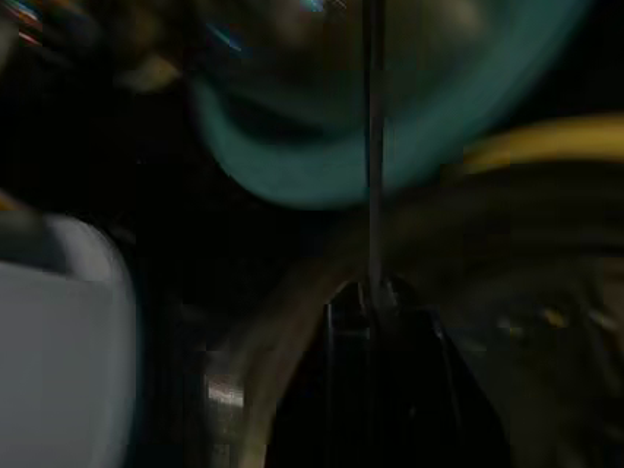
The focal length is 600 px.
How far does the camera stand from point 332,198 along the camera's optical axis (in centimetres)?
24.1

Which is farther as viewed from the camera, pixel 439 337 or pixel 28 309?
pixel 28 309

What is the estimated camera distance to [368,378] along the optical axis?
0.080 m

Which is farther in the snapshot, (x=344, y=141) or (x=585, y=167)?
(x=344, y=141)

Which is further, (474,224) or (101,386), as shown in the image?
(101,386)

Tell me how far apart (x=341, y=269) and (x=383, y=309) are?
121 millimetres

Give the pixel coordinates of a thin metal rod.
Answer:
(371, 101)

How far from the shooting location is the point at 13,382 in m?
0.282

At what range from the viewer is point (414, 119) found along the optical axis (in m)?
0.217

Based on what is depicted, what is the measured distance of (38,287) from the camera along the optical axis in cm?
31.3

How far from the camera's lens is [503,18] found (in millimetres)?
208

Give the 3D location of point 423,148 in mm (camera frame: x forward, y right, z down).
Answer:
(211, 40, -31)

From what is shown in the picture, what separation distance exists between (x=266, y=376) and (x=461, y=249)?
0.081m

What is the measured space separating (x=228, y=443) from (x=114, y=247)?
0.201 metres

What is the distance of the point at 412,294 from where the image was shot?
0.327ft

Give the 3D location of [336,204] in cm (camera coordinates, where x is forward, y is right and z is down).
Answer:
(24.1, 1.0, -1.2)

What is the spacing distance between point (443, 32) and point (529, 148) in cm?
6.1

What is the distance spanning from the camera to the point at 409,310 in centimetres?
9.3
